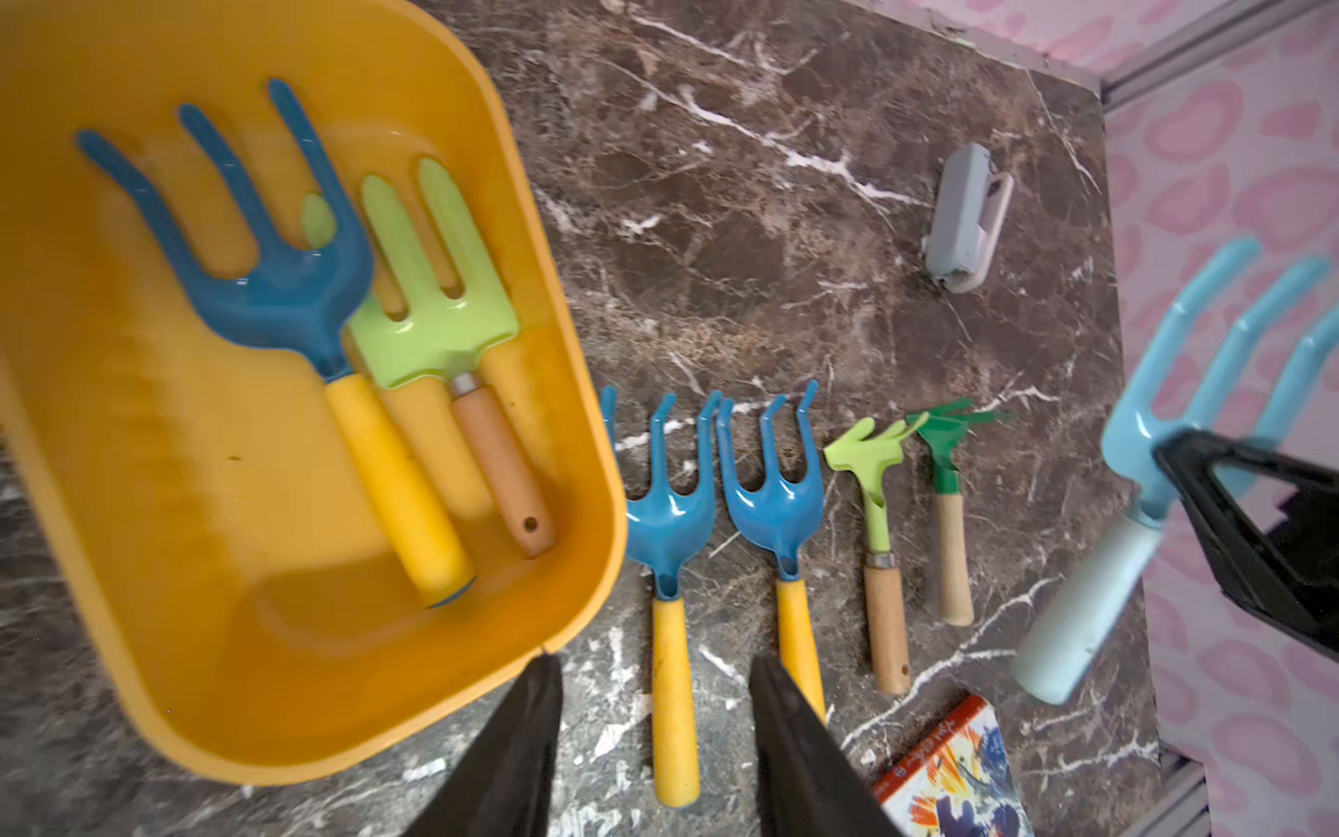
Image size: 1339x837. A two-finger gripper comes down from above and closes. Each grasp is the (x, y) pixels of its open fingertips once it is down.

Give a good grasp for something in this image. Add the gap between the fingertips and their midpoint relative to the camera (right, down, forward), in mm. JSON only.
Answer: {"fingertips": [[918, 206], [965, 310]], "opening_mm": 89, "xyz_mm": [230, -118, 378]}

